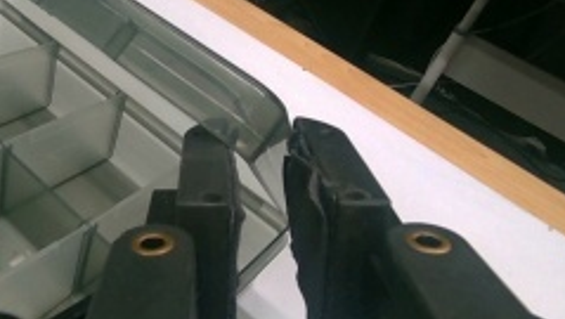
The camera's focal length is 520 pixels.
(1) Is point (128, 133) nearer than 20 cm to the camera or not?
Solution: No.
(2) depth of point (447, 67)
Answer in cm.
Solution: 164.2 cm.
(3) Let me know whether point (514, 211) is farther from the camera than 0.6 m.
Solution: No.
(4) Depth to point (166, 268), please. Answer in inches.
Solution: 2.5 in.
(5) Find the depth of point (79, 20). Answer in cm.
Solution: 10.5 cm.
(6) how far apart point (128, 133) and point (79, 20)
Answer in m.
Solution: 0.140 m.
